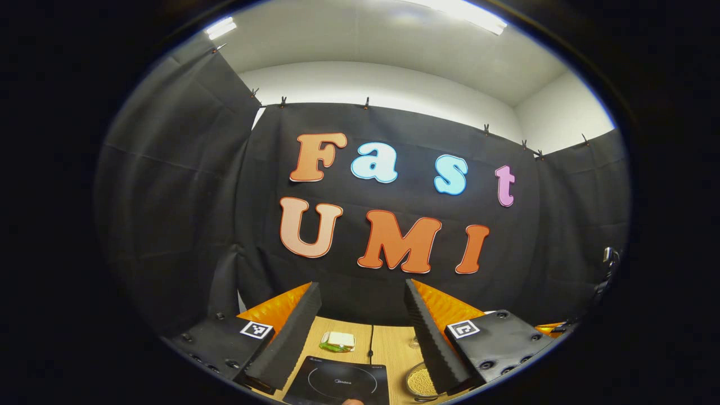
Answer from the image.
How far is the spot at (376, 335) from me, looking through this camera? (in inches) about 25.7 in
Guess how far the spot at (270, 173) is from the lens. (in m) about 0.887 m
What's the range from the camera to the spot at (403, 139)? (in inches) about 31.9 in
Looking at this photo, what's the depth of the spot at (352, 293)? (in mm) about 795 mm
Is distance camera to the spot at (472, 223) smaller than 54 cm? no
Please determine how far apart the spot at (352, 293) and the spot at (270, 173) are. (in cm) about 83.9 cm
